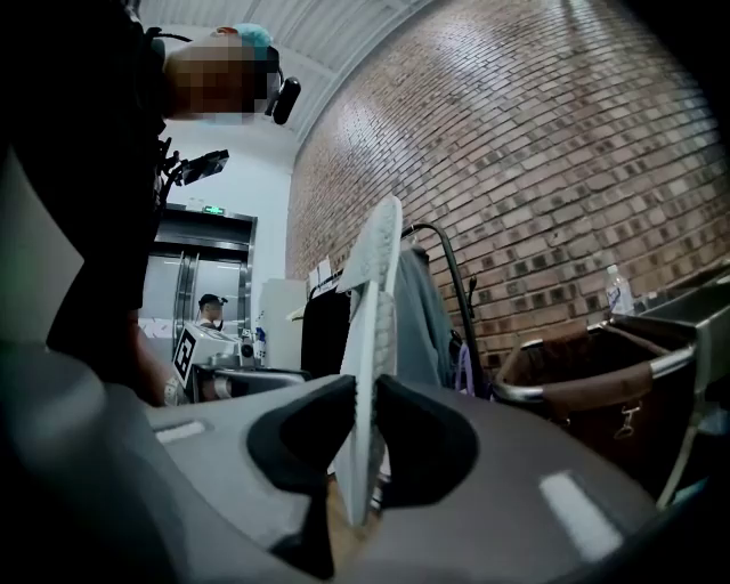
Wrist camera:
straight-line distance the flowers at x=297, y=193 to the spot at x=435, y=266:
not in frame
